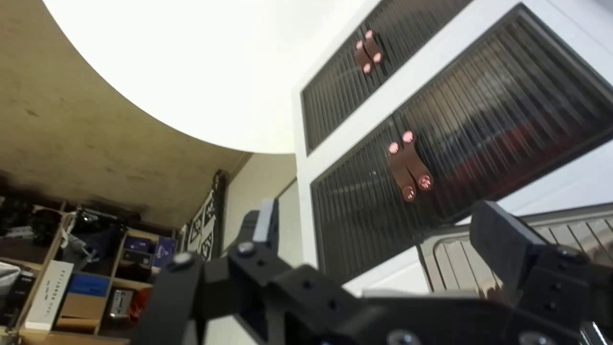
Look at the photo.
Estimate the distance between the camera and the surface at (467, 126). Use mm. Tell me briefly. Estimated at 400 mm.
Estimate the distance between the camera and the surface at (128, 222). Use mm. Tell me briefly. Estimated at 2445 mm.
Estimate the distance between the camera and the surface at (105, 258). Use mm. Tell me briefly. Estimated at 2161 mm.
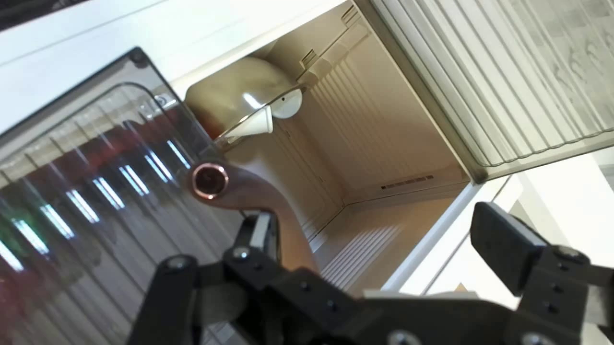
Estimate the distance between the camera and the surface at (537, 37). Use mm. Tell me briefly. Estimated at 239 mm.
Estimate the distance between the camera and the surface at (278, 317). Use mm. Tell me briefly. Estimated at 95 mm.
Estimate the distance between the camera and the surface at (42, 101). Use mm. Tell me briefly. Estimated at 189 mm.
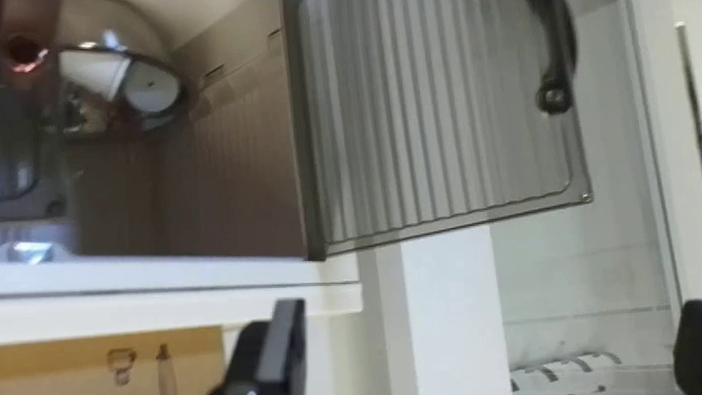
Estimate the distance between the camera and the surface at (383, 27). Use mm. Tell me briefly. Estimated at 475 mm.
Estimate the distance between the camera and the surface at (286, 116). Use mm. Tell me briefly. Estimated at 577 mm.
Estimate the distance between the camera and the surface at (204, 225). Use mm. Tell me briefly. Estimated at 666 mm.
